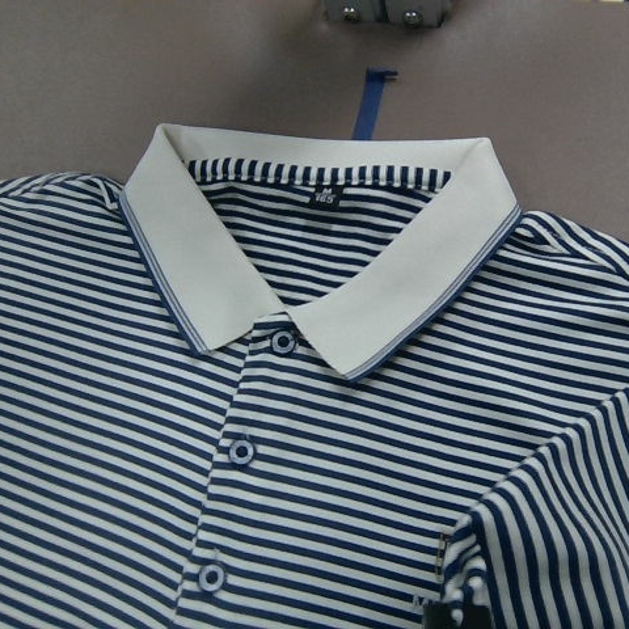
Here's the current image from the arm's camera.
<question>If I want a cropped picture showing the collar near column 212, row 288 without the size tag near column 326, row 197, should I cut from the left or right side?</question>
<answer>right</answer>
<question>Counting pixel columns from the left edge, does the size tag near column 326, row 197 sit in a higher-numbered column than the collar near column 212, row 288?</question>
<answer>yes</answer>
